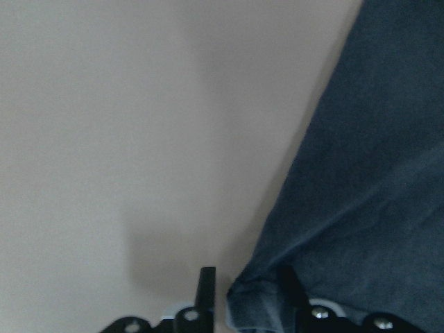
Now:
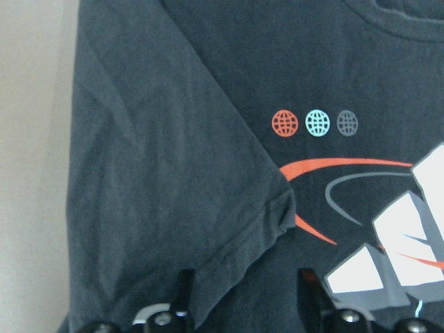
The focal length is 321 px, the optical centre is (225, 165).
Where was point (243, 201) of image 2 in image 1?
out of view
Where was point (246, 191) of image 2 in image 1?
out of view
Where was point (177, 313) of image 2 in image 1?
on the gripper
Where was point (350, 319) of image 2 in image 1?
on the gripper
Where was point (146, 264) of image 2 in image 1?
out of view
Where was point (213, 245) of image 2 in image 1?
out of view
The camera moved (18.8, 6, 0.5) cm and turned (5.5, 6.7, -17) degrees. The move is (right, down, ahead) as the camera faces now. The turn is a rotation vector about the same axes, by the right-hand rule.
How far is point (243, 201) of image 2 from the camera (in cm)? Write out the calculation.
Same point in image 1: out of view, so can't triangulate
Depth by eye ≈ 18.6 cm
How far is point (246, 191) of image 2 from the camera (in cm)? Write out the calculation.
Same point in image 1: out of view, so can't triangulate
Depth by eye ≈ 18.8 cm
